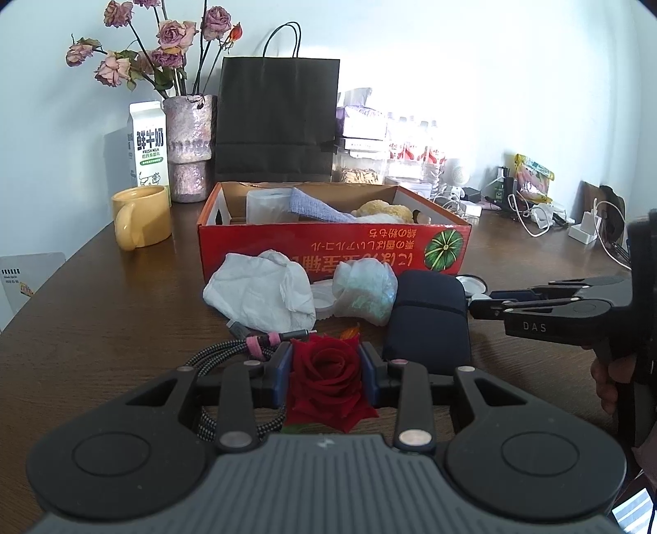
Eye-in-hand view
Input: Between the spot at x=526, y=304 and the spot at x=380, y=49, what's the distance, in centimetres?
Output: about 73.1 cm
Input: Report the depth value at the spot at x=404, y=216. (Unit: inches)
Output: about 17.0 in
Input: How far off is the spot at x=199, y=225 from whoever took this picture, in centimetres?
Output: about 28.9 cm
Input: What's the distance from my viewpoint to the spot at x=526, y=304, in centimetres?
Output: about 19.7 cm
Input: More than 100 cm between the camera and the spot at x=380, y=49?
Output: no
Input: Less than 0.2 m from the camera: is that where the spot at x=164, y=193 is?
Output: no
